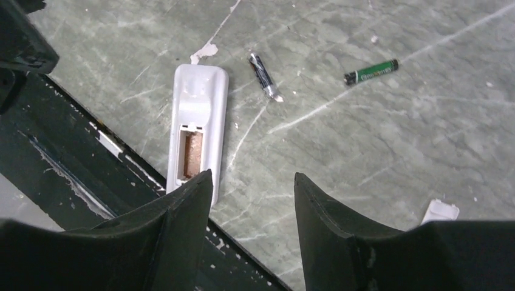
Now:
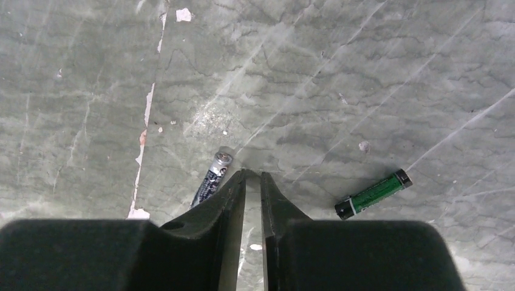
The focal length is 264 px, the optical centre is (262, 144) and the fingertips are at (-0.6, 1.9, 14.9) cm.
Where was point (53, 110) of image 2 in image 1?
out of view
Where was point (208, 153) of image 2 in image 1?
[278, 16]
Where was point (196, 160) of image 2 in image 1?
[268, 19]
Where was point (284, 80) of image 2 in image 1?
out of view
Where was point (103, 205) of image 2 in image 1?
[190, 35]
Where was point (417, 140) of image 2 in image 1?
[407, 44]
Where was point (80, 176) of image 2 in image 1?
[188, 9]
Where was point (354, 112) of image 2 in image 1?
[374, 14]
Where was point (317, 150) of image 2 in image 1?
[344, 33]
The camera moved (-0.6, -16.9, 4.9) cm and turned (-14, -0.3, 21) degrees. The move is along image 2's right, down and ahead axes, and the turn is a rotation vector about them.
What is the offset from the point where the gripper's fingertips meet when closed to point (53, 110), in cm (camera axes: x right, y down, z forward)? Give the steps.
Same point in image 1: out of view, so can't triangulate
Depth by eye ≈ 14.6 cm
Right of the camera = (x - centre x) · depth / focal length = (53 - 262) · 14.6 / 264 = -11.6 cm
Down from the camera = (y - centre y) · depth / focal length = (110 - 144) · 14.6 / 264 = -1.9 cm
From the fingertips = (right, down, depth) - fingertips = (-11.6, -1.9, 14.6) - (-0.6, 1.9, 14.9) = (-11.0, -3.8, -0.3) cm
Would closing now pinch that exact spot? no
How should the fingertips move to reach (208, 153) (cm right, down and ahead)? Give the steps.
Same point in image 1: (278, 16)
Lens distortion: small
With the camera's turn undone = (278, 16) rotated by (14, 0.3, -21) degrees = (214, -72)
Parallax in y = -72 - 153 = -225 px
Pixels from centre = -72 - 144 = -216 px
Depth = (focal length · move down - pixels from centre · move ahead) / parallax = (264 · (-16.9) - (-216) · 4.9) / (-225) = (-4461.6 - (-1058.4)) / (-225) = -3403.2 / (-225) = 15.1 cm
Right of the camera = (x - centre x) · depth / focal length = (208 - 262) · 15.1 / 264 = -3.1 cm
Down from the camera = (y - centre y) · depth / focal length = (153 - 144) · 15.1 / 264 = 0.5 cm
From the fingertips = (right, down, depth) - fingertips = (-3.1, 0.5, 15.1) - (-0.6, 1.9, 14.9) = (-2.5, -1.4, 0.2) cm
Would closing now pinch that exact spot? maybe
